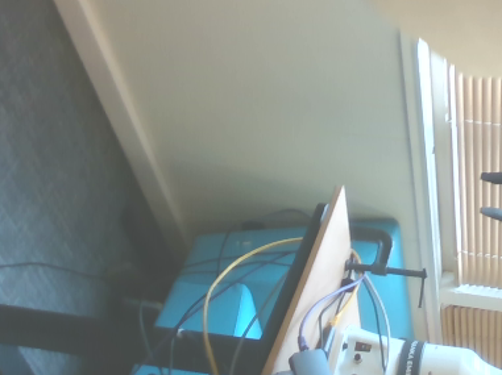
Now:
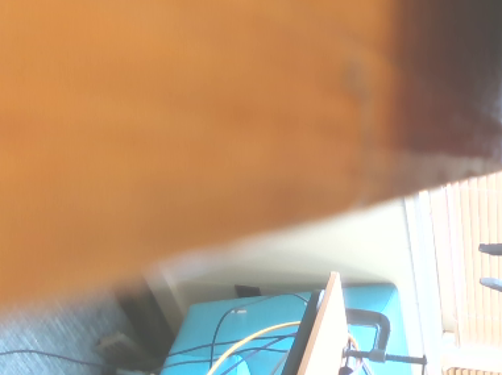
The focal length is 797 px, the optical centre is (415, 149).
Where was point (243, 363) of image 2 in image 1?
[246, 283]
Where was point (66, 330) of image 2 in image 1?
[74, 254]
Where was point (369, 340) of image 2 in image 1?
[371, 255]
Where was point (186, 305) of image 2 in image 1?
[191, 238]
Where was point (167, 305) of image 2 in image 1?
[173, 240]
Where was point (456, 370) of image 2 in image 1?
[454, 308]
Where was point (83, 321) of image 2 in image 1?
[91, 246]
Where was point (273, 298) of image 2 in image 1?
[277, 229]
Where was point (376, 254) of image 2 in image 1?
[378, 189]
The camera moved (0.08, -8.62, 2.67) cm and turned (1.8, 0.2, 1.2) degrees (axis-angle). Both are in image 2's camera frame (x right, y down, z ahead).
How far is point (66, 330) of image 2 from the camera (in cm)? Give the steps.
Match in image 1: (74, 254)
Lens distortion: small
Without the rotation = (74, 254) rotated by (-1.8, -0.2, -1.2) degrees = (72, 287)
Disparity in y = 287 − 330 = -43 px
Pixels from centre = 287 − 149 = 138 px
Depth = (focal length × move down − pixels from centre × move ahead) ÷ disparity = (797 × (-8.62) − 138 × 2.67) ÷ (-43) = (-6870.14 − 368.46) ÷ (-43) = -7238.6 ÷ (-43) = 168.3 cm
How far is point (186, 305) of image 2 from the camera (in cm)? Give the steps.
Match in image 1: (191, 238)
Lens distortion: small
Without the rotation = (191, 238) rotated by (-1.8, -0.2, -1.2) degrees = (189, 268)
Disparity in y = 268 − 305 = -37 px
Pixels from centre = 268 − 149 = 119 px
Depth = (focal length × move down − pixels from centre × move ahead) ÷ disparity = (797 × (-8.62) − 119 × 2.67) ÷ (-37) = (-6870.14 − 317.73) ÷ (-37) = -7187.87 ÷ (-37) = 194.3 cm
